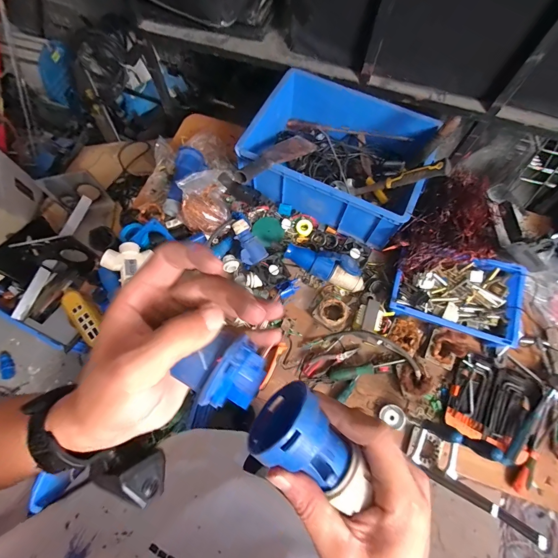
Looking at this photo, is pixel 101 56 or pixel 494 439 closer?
pixel 494 439

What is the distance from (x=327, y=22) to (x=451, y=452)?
44.33 inches

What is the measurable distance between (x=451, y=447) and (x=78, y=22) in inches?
87.76

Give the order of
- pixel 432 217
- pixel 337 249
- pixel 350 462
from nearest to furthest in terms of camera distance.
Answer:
1. pixel 350 462
2. pixel 432 217
3. pixel 337 249

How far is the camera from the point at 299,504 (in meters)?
0.173

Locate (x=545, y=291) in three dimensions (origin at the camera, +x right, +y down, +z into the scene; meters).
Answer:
(0.755, 0.035, 0.864)

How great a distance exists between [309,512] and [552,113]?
1.153 metres

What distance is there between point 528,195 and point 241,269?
128.8 centimetres

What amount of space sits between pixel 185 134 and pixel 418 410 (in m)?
1.109

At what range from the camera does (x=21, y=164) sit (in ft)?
4.422

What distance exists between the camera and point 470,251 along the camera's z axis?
774 millimetres

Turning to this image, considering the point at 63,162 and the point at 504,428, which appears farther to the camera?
the point at 63,162

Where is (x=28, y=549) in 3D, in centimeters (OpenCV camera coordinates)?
(-20.4, 22.0, 24.8)

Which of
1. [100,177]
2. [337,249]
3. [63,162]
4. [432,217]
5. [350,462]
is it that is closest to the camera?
[350,462]

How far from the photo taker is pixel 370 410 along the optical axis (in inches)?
30.66

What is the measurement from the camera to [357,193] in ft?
2.985

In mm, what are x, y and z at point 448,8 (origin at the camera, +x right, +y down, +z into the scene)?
(404, -645, 726)

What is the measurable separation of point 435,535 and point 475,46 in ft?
5.971

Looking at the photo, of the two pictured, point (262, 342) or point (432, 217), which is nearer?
point (262, 342)

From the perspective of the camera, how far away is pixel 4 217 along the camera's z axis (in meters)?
1.063

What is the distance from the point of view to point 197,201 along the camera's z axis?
30.87 inches

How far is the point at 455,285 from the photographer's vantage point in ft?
2.572

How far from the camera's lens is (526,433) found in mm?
739
